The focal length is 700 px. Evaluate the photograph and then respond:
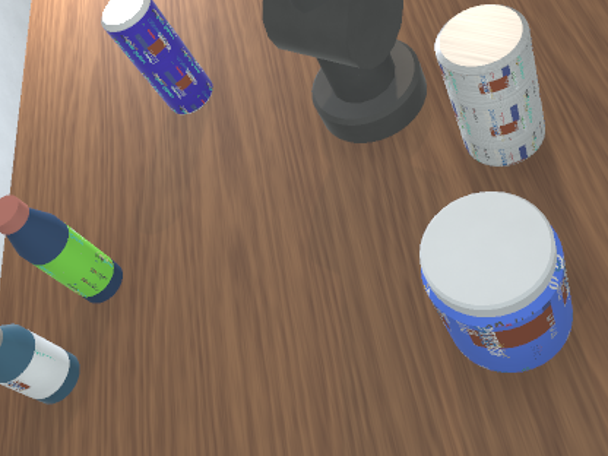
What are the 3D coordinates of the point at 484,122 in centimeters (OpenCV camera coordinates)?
(13.5, -7.9, 51.7)

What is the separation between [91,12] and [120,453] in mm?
597

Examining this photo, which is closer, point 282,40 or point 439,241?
point 439,241

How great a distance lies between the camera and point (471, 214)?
1.416 feet

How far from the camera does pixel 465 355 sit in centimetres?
49.6

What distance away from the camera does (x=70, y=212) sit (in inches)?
28.94

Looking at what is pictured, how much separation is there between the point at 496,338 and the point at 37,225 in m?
0.373

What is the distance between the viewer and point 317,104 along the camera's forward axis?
2.071 feet

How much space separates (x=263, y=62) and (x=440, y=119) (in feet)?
0.728

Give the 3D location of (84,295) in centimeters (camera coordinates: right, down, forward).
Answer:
(-20.2, 6.2, 64.6)

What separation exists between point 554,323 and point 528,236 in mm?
66

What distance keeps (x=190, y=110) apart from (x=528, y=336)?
1.450 ft

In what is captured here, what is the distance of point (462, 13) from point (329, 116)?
161 mm

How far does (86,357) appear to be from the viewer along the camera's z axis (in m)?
0.632

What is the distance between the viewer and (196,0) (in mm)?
841

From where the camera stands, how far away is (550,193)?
1.771 ft

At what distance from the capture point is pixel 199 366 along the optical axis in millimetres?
583

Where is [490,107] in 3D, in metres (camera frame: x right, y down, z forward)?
(0.135, -0.088, 0.501)

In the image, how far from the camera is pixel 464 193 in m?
0.569
